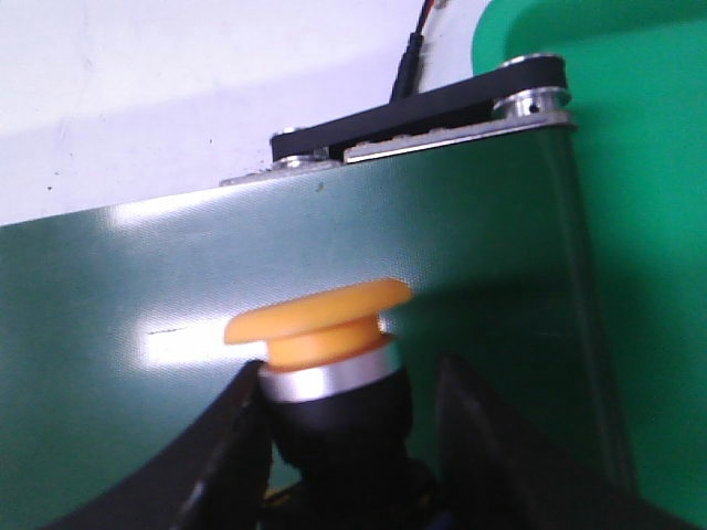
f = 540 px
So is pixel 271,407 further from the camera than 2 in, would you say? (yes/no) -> Yes.
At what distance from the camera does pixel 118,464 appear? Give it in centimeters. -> 20.2 cm.
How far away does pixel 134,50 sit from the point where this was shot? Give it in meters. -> 0.302 m.
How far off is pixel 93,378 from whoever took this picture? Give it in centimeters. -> 20.8 cm.
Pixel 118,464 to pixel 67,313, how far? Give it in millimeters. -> 61 mm.
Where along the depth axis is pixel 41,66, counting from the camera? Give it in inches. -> 12.3 in.
